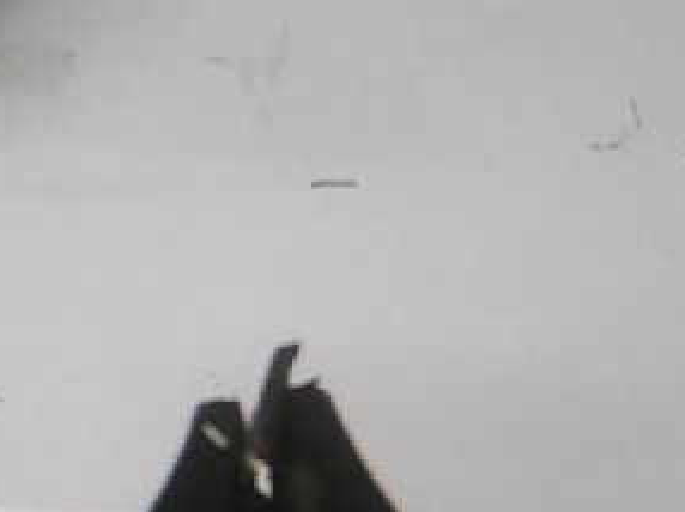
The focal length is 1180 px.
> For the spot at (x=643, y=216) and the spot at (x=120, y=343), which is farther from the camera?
The spot at (x=643, y=216)
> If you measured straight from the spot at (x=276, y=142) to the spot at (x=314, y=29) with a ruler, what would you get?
About 7.8cm
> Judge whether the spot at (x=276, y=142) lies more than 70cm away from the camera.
Nope
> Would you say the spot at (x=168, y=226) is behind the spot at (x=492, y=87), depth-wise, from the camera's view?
Nope
